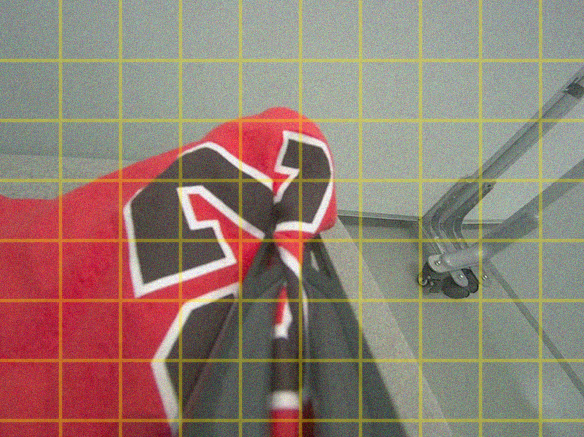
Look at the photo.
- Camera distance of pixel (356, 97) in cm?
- 50.4cm
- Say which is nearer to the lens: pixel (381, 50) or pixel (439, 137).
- pixel (381, 50)
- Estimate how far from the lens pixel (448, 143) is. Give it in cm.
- 65.7cm
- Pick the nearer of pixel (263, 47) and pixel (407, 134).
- pixel (263, 47)
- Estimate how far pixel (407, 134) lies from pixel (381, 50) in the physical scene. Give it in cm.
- 20.5cm
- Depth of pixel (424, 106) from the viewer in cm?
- 55.4cm
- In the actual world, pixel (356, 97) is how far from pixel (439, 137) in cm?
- 24.4cm
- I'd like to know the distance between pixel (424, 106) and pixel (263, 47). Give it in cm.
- 32.5cm
